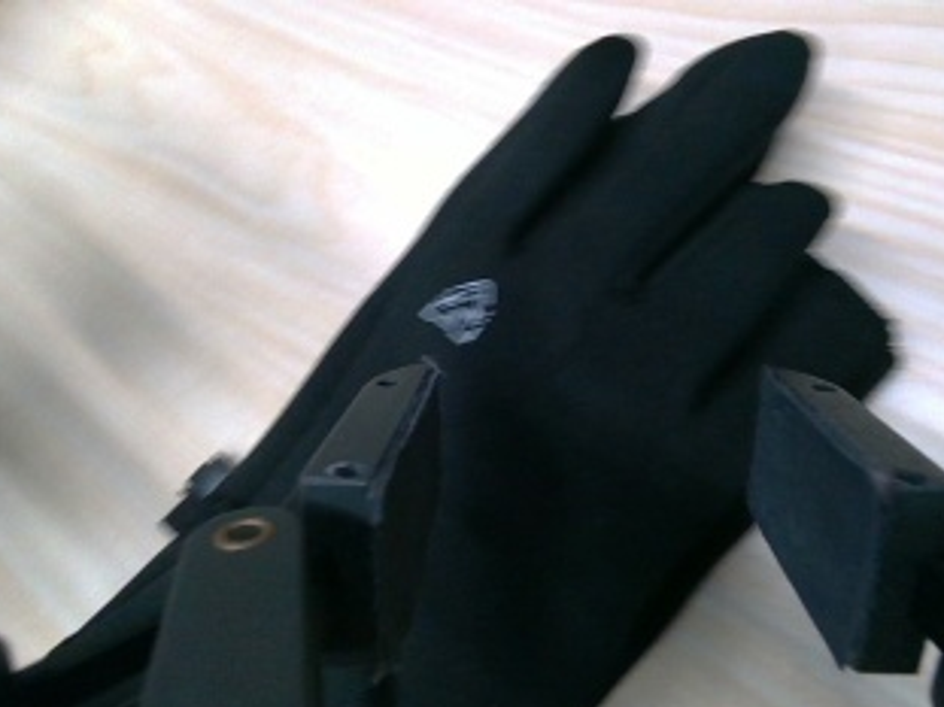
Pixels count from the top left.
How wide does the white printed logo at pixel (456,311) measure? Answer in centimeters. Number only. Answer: 1.7
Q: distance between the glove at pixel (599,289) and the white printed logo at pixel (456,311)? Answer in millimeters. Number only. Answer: 35
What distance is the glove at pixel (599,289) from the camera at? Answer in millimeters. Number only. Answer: 152
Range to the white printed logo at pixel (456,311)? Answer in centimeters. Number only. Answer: 15.9
